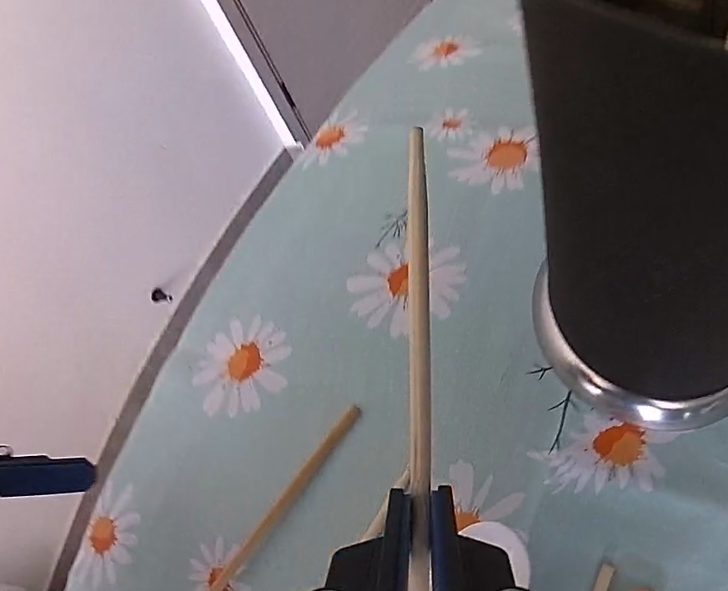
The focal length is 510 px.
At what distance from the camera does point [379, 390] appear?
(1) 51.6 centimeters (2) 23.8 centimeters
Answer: 2
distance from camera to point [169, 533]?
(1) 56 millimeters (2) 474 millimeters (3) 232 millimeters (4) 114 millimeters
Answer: 3
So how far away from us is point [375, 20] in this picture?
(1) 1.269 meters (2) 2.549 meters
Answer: 1
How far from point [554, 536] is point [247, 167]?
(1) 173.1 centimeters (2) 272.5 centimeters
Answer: 1
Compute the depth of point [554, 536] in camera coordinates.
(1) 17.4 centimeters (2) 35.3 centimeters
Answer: 1
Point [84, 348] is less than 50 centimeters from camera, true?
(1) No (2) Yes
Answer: 1
